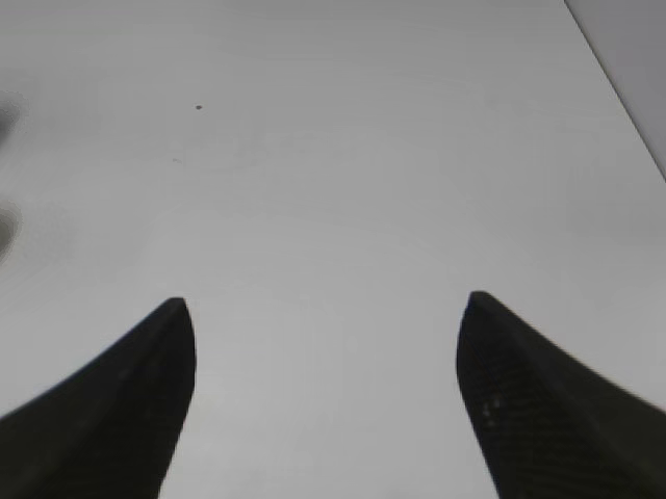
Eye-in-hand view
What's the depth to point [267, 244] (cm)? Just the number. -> 38.2
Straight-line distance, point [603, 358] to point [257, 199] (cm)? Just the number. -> 26.8
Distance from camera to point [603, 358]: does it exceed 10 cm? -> Yes
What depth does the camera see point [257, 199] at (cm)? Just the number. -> 40.7
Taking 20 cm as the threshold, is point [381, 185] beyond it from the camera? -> Yes
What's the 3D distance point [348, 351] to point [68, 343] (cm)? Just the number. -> 18.3
